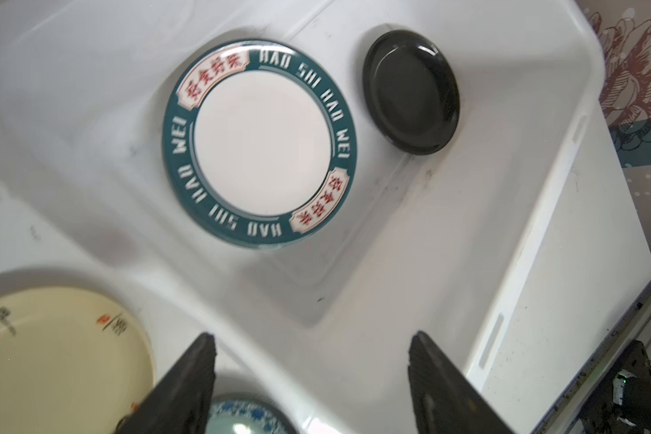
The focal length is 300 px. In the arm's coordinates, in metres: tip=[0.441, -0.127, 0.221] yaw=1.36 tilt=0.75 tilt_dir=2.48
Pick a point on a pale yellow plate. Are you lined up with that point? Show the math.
Pale yellow plate: pixel (35, 373)
Where the gripper would land, going straight down: (225, 276)
Offset right in the image ≈ -0.134 m
Offset up in the image ≈ -0.058 m
Image right, in the arm's axes = (cos(yaw), sin(yaw)) = (cos(1.36), sin(1.36)) = (0.209, 0.978)
Image up, in the arm's axes = (-sin(yaw), cos(yaw)) = (-0.978, 0.209)
Move = offset right · image right + offset up · image up = -0.134 · (0.209, 0.978) + (-0.058) · (-0.978, 0.209) = (0.029, -0.143) m
Goal = tip + move = (0.441, -0.127) + (0.029, -0.143) = (0.470, -0.270) m
Distance to move = √(0.029² + (-0.143)²) = 0.146 m
Lined up (within 0.02 m)? 0.146 ≥ 0.02, so no
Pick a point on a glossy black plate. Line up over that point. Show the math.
Glossy black plate: pixel (411, 95)
Where the gripper would land, going straight down: (225, 276)
Offset right in the image ≈ 0.218 m
Offset up in the image ≈ 0.200 m
Image right, in the arm's axes = (cos(yaw), sin(yaw)) = (cos(1.36), sin(1.36)) = (0.209, 0.978)
Image up, in the arm's axes = (-sin(yaw), cos(yaw)) = (-0.978, 0.209)
Move = offset right · image right + offset up · image up = 0.218 · (0.209, 0.978) + 0.200 · (-0.978, 0.209) = (-0.150, 0.255) m
Goal = tip + move = (0.441, -0.127) + (-0.150, 0.255) = (0.291, 0.128) m
Distance to move = √((-0.150)² + 0.255²) = 0.296 m
Lined up before the move (within 0.02 m)? 0.296 ≥ 0.02, so no
